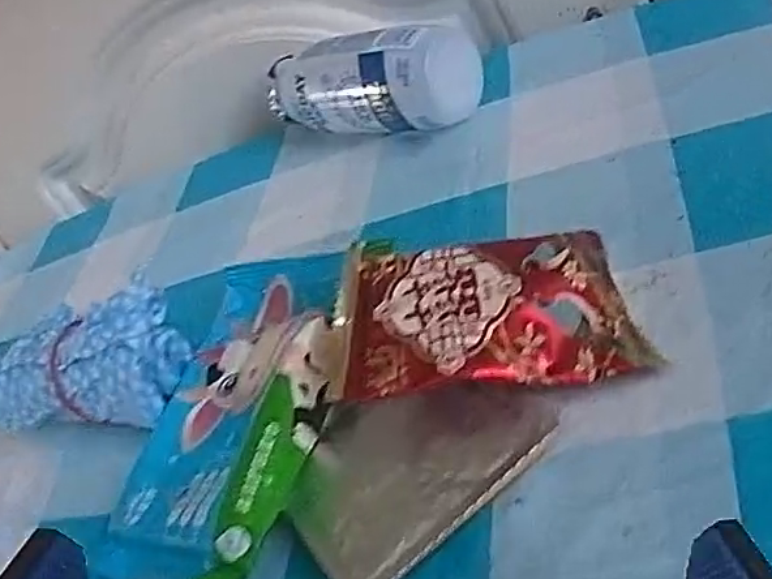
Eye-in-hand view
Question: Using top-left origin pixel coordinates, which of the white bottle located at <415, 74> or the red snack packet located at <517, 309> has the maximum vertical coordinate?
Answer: The red snack packet

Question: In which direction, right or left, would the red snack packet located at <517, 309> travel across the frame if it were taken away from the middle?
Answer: Right

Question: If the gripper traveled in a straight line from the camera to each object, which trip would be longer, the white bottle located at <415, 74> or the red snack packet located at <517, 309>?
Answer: The white bottle

